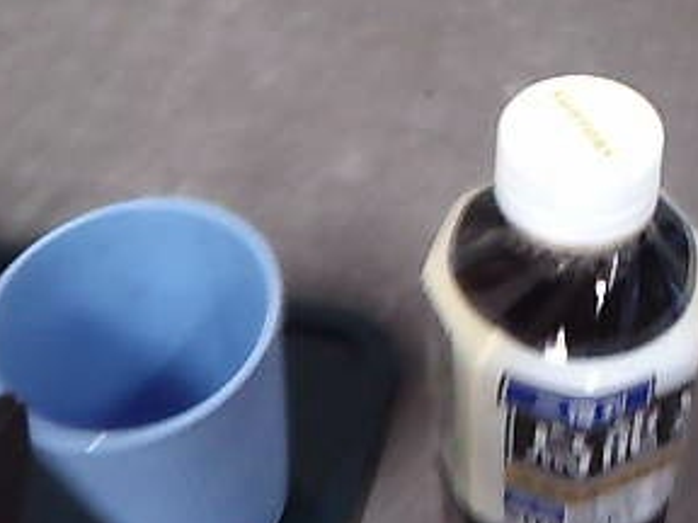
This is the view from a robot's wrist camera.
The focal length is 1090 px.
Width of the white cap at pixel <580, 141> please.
3.0 cm
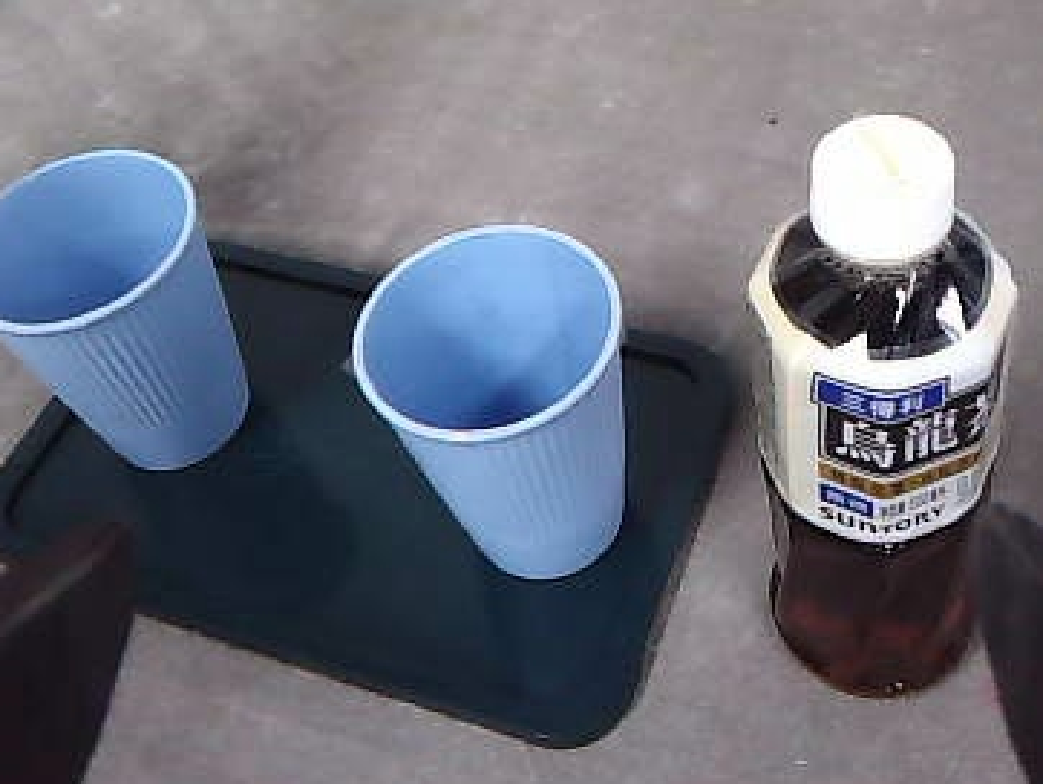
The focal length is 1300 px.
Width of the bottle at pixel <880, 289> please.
5.7 cm
